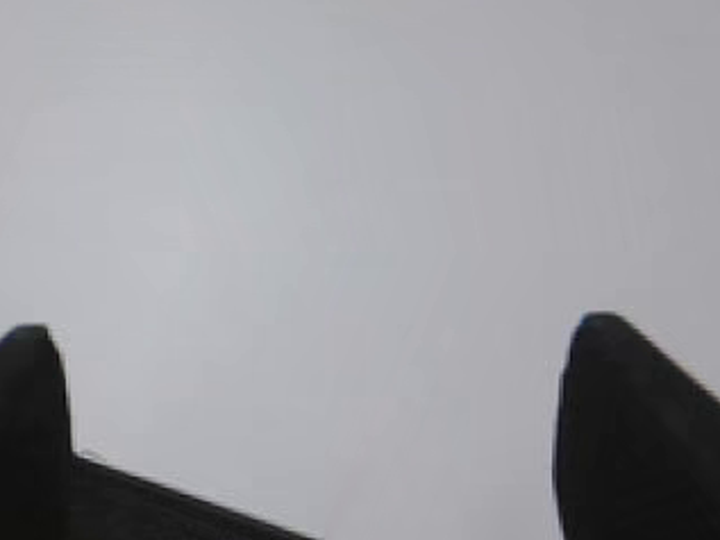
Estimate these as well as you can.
Query: How far does the camera sit from the point at (12, 375)? Roughly is fine. Spell it out.
Result: Ten centimetres.
Query: Quick one: depth of the point at (246, 468)? Roughly is fine. Spell it out.
Result: Thirty-two centimetres.
Query: what is distance between the point at (73, 255) and the point at (164, 234)
Roughly is fine. Spell it out.
Result: Three centimetres.
Query: Report the point-to-point distance between the point at (135, 98) and the point at (3, 395). Roughly is fine. Spell it out.
Result: Twenty-seven centimetres.
Query: am i right that the point at (73, 255) is further from camera than the point at (3, 395)
Result: Yes.
Query: Quick one: depth of the point at (300, 23)? Roughly is fine. Spell it out.
Result: Thirty-seven centimetres.
Query: Please tell me the depth of the point at (135, 98) as seen from the camera. Roughly is fine. Spell it out.
Result: Thirty-six centimetres.
Query: what is distance of the point at (164, 234) to the camera
Roughly is fine. Spell it out.
Result: Thirty-four centimetres.
